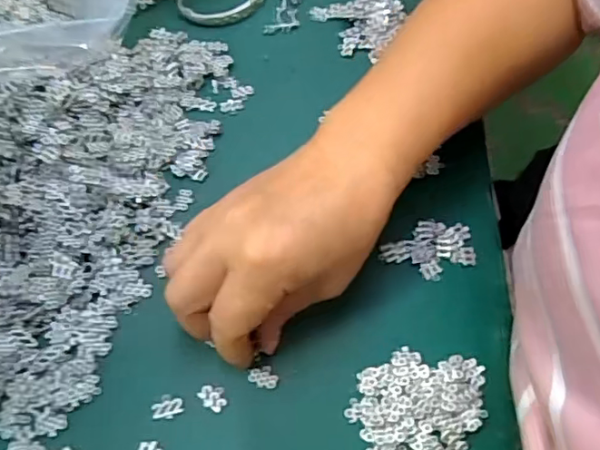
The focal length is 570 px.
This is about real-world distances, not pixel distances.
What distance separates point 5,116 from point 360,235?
0.689 ft

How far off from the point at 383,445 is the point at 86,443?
14.6cm

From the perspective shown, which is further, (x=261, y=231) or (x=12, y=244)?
(x=12, y=244)

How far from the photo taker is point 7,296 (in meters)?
0.293

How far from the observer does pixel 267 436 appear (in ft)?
0.920

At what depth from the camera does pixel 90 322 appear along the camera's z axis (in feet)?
0.991

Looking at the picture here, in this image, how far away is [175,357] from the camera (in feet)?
0.976

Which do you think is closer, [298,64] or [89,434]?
[89,434]

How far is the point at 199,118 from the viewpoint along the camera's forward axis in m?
0.366

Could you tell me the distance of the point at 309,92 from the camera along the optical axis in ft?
1.254

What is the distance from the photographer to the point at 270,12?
15.94 inches

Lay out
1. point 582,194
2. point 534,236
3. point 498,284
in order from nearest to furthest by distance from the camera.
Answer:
point 582,194, point 534,236, point 498,284

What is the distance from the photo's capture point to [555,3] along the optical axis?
280 millimetres

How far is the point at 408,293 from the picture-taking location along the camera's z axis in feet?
1.033

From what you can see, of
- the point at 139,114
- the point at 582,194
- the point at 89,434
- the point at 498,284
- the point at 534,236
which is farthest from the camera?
the point at 139,114

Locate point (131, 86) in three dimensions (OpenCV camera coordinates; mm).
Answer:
(-108, -88, 360)

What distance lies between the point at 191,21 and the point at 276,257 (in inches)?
9.27

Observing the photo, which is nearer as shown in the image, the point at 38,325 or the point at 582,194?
the point at 582,194

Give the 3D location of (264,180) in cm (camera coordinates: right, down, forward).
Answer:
(-1.7, -2.1, 27.2)

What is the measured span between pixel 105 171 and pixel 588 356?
0.262 meters

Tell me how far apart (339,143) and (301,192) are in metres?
0.035

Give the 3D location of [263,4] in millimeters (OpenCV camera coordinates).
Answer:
(-26, -158, 407)

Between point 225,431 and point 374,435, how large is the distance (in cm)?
7.4
